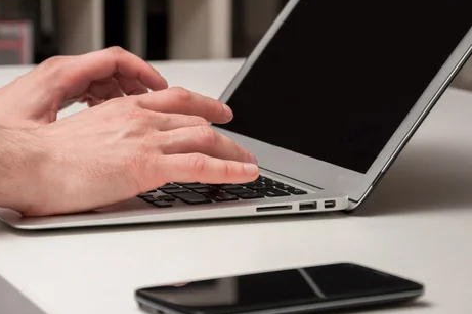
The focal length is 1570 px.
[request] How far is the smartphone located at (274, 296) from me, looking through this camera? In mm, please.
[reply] 730 millimeters
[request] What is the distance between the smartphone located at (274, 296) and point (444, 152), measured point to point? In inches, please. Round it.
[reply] 15 inches
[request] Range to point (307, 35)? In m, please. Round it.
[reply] 1.06 meters
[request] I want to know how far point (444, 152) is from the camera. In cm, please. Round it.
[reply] 108 centimeters
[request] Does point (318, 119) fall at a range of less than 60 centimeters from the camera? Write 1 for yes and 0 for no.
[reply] 0
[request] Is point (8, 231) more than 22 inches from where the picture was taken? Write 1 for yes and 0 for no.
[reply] 1
